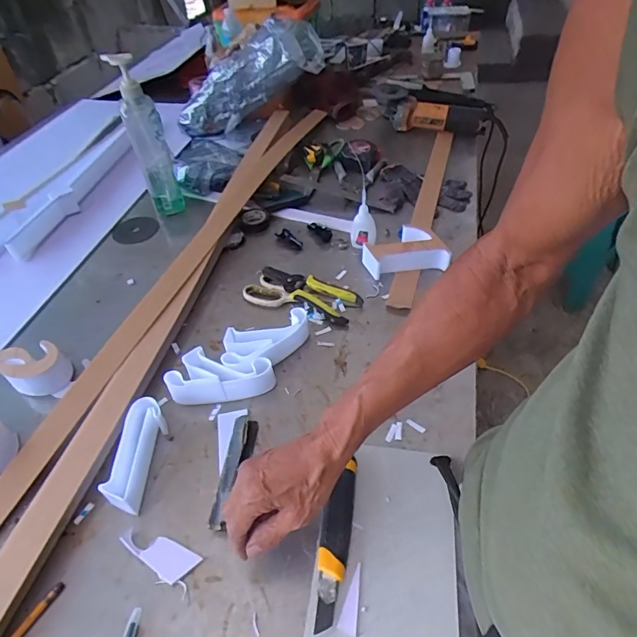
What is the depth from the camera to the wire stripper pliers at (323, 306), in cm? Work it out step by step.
Edges: (261, 269), (348, 322)
Real size across the view ≈ 16.3 cm
Size in pixels = √((348 − 261)² + (322 − 269)²) = 102 px
Focal length ≈ 450 px
Depth = focal length × real size ÷ size in pixels = 450 × 16.3 ÷ 102 = 71.9 cm
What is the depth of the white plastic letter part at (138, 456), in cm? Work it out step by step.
Edges: (158, 403), (114, 506)
Real size across the view ≈ 13.2 cm
Size in pixels = √((158 − 114)² + (506 − 403)²) = 112 px
Depth = focal length × real size ÷ size in pixels = 450 × 13.2 ÷ 112 = 53.0 cm
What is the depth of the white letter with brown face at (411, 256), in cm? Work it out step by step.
Edges: (362, 262), (449, 250)
Real size across the view ≈ 15.1 cm
Size in pixels = √((449 − 362)² + (262 − 250)²) = 88 px
Depth = focal length × real size ÷ size in pixels = 450 × 15.1 ÷ 88 = 77.2 cm
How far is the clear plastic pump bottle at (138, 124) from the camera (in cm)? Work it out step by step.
Edges: (118, 53), (175, 214)
Real size across the view ≈ 31.7 cm
Size in pixels = √((175 − 118)² + (214 − 53)²) = 171 px
Depth = focal length × real size ÷ size in pixels = 450 × 31.7 ÷ 171 = 83.4 cm
